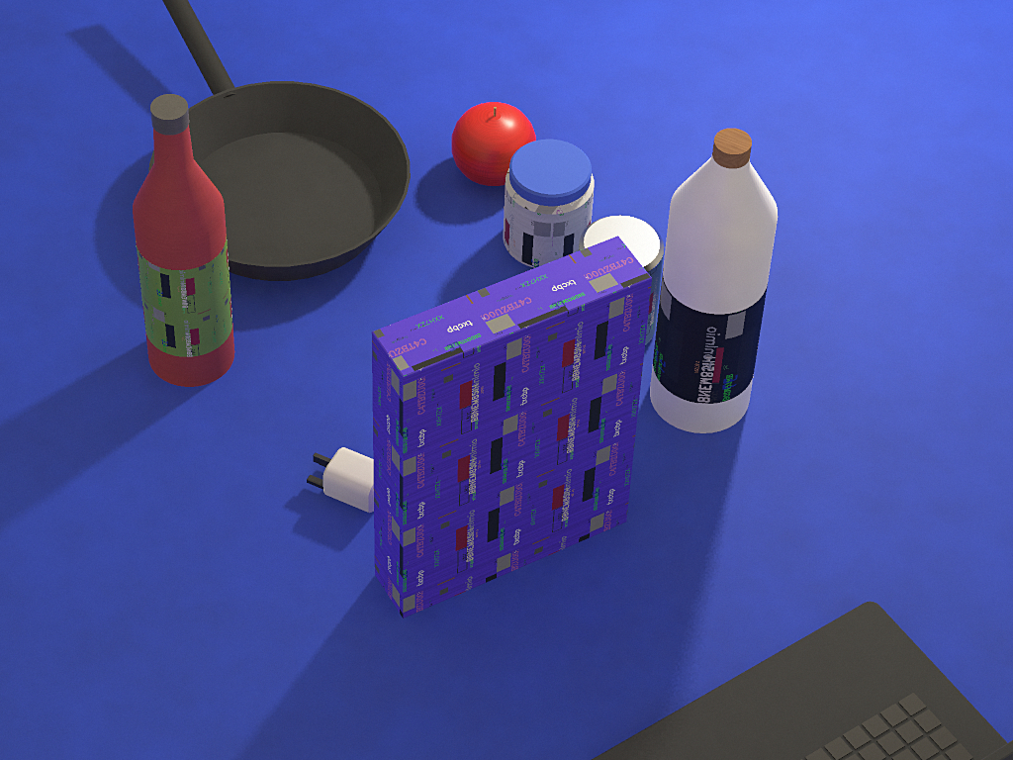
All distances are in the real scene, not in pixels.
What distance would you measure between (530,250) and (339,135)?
241mm

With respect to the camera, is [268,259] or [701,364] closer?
[701,364]

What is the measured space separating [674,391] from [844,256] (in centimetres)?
26.9

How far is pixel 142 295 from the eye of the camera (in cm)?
228.2

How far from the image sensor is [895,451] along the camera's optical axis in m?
2.31

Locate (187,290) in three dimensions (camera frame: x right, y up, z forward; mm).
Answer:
(-268, 75, 2244)

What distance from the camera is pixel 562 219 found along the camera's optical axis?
238.6cm

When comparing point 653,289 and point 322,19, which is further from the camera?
point 322,19

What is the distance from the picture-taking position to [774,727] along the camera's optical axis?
2.11 meters

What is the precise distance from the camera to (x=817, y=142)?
8.400 feet

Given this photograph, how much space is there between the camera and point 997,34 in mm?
2669

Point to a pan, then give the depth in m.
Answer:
(292,166), 2.513 m

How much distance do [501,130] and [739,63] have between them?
0.30 meters

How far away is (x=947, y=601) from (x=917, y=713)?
0.13m

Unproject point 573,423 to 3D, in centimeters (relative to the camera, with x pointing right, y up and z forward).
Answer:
(5.3, -3.4, 210.9)

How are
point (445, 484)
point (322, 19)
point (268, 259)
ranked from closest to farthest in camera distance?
1. point (445, 484)
2. point (268, 259)
3. point (322, 19)

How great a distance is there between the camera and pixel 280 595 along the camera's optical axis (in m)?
2.20

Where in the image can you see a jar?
(546,201)

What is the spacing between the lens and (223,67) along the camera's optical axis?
253.6 centimetres
